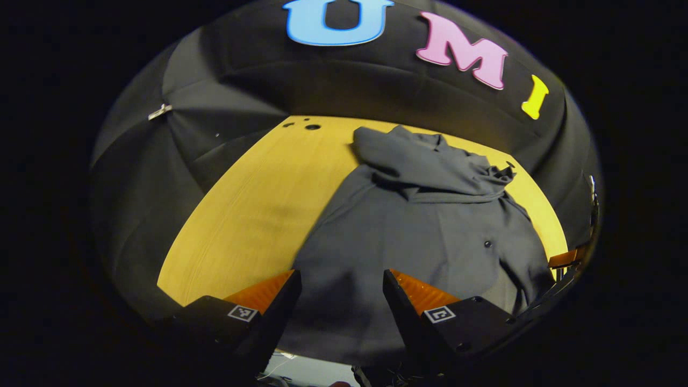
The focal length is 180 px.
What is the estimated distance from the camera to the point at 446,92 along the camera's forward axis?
16.01 inches

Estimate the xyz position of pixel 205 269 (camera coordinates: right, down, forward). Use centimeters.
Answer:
(-20.9, 12.5, 17.6)

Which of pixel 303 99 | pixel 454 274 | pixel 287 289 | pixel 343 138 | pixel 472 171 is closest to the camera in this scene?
pixel 287 289

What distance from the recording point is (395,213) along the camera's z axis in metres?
0.268

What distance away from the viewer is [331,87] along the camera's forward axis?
0.487m

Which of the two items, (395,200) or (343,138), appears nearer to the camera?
(395,200)

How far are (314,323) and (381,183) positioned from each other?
27.8cm

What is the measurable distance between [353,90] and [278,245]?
57.7 cm

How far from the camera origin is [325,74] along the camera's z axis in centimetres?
43.3

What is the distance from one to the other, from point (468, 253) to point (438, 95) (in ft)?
1.850

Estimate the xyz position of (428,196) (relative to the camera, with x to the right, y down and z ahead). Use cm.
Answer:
(15.5, -0.1, 28.5)

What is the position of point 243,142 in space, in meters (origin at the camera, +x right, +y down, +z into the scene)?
(-0.435, -0.272, 0.629)

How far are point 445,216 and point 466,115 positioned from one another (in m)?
0.535

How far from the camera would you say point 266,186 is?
31.8cm

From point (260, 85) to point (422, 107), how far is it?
611 millimetres

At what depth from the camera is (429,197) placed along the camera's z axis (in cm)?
28.5

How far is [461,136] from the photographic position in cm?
57.8

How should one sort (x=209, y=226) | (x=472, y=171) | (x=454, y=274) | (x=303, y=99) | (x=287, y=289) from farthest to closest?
1. (x=303, y=99)
2. (x=472, y=171)
3. (x=209, y=226)
4. (x=454, y=274)
5. (x=287, y=289)

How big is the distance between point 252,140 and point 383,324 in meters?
0.814

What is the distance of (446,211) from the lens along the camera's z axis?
271 mm

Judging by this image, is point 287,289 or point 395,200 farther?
point 395,200

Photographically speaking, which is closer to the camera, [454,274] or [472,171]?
[454,274]

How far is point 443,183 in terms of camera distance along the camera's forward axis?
27.9 cm
